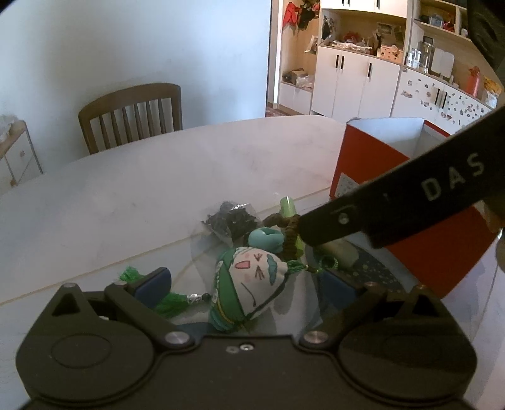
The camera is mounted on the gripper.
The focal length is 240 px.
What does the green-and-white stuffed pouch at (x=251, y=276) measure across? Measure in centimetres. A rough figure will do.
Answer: 7 cm
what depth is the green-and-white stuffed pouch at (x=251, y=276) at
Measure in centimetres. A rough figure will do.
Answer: 16 cm
